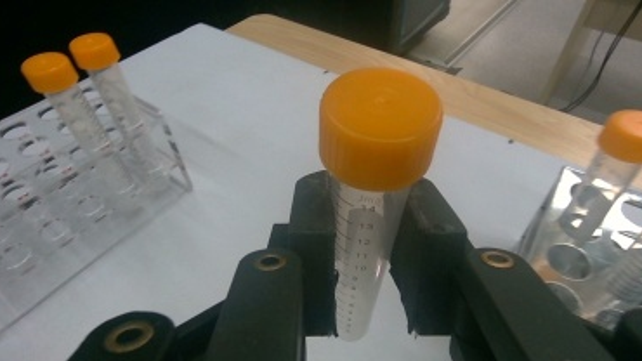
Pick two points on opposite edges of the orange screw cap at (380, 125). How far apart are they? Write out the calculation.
True size ≈ 2.0 cm
Edge pixels: (380, 68), (380, 190)
Apparent size = 190 − 68 = 122 px
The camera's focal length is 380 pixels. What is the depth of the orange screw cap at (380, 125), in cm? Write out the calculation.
Distance = focal length × true size ÷ apparent size = 380 × 2.0 ÷ 122 = 6.2 cm
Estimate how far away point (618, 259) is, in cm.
16.6
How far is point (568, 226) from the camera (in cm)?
17.7
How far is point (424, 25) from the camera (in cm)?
169.6
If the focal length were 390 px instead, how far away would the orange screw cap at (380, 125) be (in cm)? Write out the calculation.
Distance = focal length × true size ÷ apparent size = 390 × 2.0 ÷ 122 = 6.4 cm
